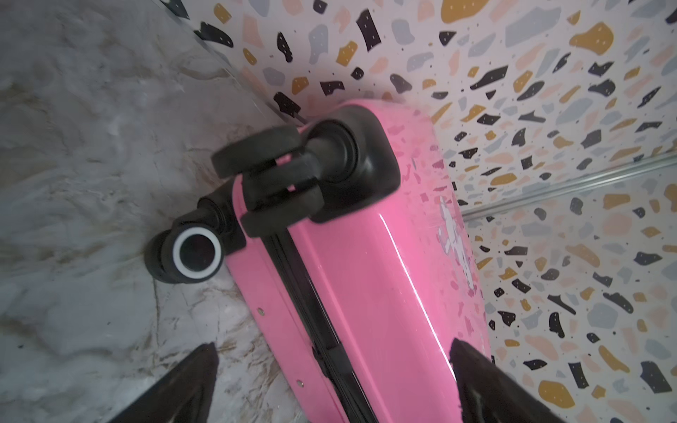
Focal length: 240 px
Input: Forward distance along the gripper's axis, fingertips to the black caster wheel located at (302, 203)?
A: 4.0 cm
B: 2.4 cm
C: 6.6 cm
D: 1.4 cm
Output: C
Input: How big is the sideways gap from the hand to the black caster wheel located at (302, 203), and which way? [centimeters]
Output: 1.9 cm left
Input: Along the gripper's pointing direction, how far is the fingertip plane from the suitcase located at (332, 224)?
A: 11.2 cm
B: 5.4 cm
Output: A
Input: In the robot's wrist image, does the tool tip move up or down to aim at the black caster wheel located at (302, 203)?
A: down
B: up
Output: B
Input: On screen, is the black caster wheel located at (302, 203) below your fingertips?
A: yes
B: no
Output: B
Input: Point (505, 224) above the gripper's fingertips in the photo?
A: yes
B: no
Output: A
